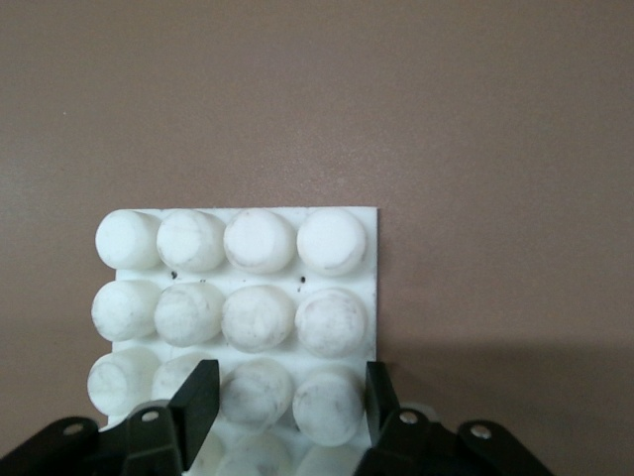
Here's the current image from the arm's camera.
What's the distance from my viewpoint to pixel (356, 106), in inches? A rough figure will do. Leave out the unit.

7

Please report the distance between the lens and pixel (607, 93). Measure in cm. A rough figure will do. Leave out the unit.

15

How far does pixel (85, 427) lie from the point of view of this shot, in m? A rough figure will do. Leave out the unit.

0.11

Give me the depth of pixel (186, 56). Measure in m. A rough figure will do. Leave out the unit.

0.20

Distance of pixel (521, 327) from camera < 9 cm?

No.

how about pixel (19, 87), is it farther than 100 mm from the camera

Yes.

